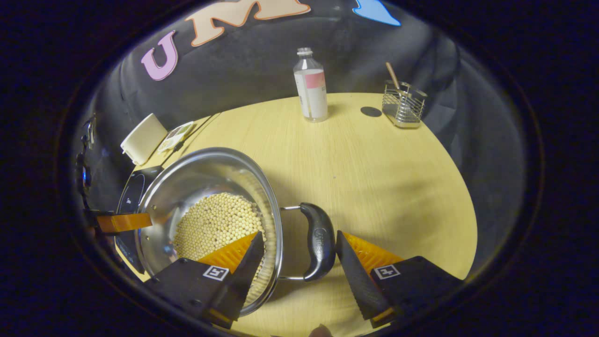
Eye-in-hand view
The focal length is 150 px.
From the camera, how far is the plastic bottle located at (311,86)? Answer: About 9.7 inches
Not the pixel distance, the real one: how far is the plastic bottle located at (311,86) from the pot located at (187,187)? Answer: About 12.4 inches
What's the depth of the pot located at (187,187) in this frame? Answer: About 8.4 inches
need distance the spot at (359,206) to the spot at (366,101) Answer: About 13.9 inches
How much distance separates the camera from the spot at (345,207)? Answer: About 7.6 inches
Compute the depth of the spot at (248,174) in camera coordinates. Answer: About 6.6 inches
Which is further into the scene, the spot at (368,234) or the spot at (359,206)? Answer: The spot at (359,206)
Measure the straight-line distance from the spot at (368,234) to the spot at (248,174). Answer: About 6.7 inches
